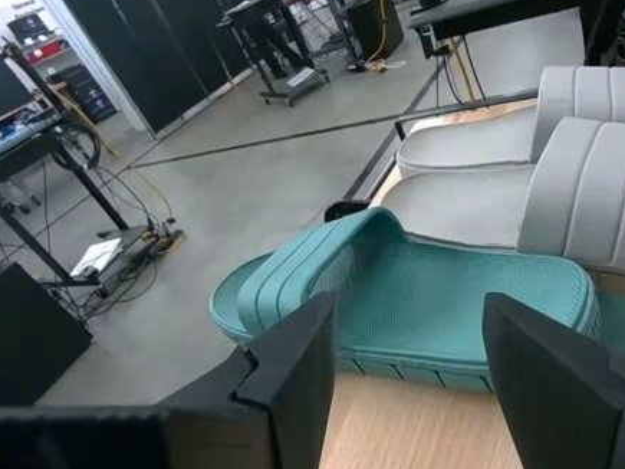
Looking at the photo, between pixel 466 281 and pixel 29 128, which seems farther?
pixel 29 128

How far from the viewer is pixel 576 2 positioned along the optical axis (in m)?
0.780

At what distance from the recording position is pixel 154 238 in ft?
10.415

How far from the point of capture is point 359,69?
441.6 centimetres

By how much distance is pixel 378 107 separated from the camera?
3531 mm

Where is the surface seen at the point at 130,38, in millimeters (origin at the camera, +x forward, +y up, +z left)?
(5029, 2032, 1867)

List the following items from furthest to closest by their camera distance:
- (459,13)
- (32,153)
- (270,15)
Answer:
(270,15), (32,153), (459,13)

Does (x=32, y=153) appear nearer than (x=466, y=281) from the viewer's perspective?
No

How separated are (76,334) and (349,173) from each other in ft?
5.622

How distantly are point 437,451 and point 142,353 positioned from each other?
2355 mm

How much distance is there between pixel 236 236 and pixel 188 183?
130.8 cm

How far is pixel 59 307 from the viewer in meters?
2.454

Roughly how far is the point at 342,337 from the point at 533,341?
0.674ft

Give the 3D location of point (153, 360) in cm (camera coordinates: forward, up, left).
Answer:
(226.9, -58.5, 73.2)

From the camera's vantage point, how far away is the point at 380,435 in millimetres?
244

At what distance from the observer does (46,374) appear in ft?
7.869

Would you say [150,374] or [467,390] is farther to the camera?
[150,374]

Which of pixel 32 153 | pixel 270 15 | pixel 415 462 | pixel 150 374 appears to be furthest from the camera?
pixel 270 15

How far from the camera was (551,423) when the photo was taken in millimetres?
71

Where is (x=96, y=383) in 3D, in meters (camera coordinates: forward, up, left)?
(2.325, -0.701, 1.004)

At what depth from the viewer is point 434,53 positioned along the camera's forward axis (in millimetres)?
1053

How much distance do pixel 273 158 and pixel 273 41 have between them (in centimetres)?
158.5

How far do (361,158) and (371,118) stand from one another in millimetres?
591
